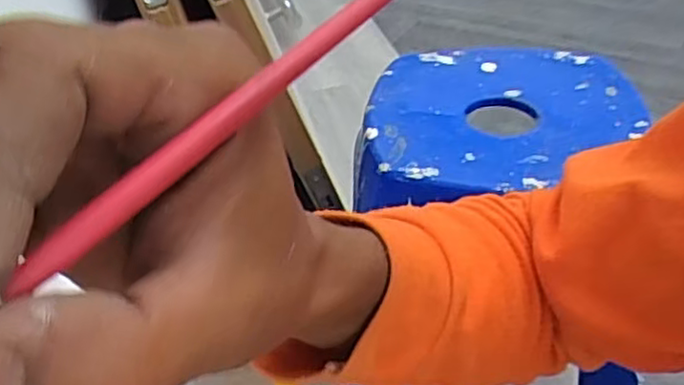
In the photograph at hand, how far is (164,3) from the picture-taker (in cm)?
70.3

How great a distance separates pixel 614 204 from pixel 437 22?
5.645 feet

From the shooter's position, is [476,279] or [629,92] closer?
[476,279]

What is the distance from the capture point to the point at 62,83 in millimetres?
113

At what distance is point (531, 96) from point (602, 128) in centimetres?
8.2

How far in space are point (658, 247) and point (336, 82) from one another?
4.672ft

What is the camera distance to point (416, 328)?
0.282 meters

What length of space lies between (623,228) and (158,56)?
0.807 feet

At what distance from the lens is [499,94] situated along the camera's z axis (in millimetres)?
708

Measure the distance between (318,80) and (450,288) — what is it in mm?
1411

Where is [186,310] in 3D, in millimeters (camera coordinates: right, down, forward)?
(-30, 23, 132)

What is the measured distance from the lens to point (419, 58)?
2.473 feet

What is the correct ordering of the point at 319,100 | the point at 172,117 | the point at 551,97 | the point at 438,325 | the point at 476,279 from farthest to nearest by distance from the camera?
the point at 319,100
the point at 551,97
the point at 476,279
the point at 438,325
the point at 172,117

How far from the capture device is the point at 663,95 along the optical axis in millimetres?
1587

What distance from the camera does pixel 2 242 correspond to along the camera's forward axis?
107 mm

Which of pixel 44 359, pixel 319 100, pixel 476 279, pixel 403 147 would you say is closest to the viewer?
pixel 44 359

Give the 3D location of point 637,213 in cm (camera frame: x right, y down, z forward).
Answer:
(12.5, 0.9, 31.1)

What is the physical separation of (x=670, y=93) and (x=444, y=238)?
1455 millimetres

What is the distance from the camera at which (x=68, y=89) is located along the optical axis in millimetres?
114

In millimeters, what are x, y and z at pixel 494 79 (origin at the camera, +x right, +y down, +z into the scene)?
(151, -114, 723)

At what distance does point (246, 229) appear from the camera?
15.3 cm

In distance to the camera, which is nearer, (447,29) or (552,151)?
(552,151)

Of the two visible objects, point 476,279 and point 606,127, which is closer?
point 476,279
